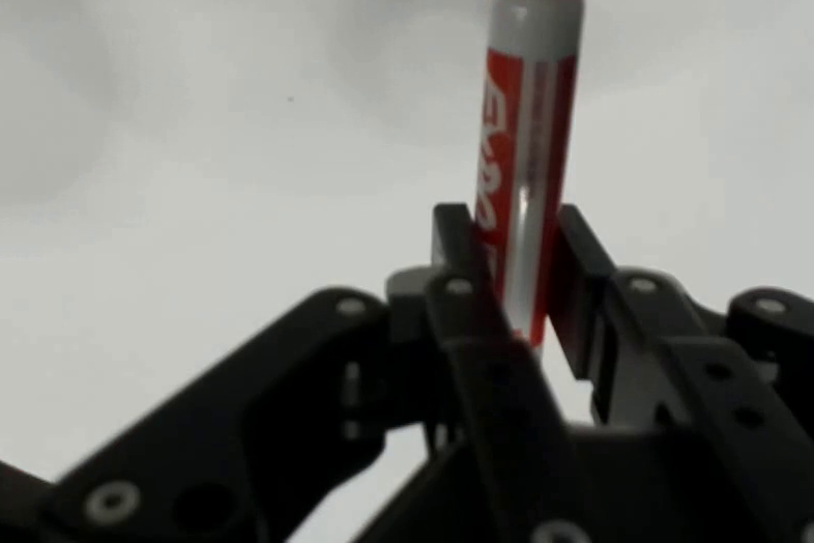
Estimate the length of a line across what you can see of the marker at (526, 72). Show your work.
Actual span ≈ 1.6 cm
Opposite edges: (487, 68), (575, 79)
Apparent span = sqrt((575 - 487)^2 + (79 - 68)^2) = 89 px
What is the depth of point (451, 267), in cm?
13.4
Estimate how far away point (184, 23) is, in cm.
27.0
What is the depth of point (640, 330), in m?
0.11
